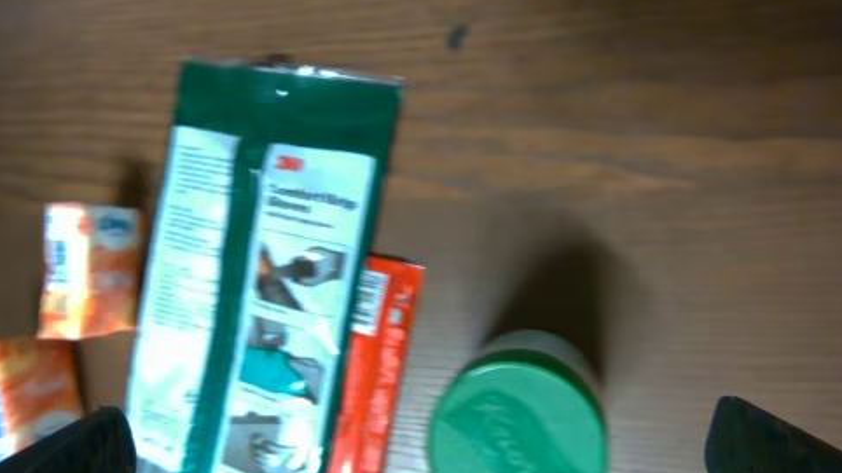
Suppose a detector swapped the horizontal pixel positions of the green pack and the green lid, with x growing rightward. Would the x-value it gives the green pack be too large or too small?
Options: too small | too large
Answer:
too large
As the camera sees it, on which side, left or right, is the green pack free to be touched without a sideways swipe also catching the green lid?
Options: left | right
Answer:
left
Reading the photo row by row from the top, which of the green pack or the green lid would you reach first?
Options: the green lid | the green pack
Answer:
the green pack
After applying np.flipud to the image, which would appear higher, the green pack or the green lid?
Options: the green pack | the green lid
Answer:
the green lid
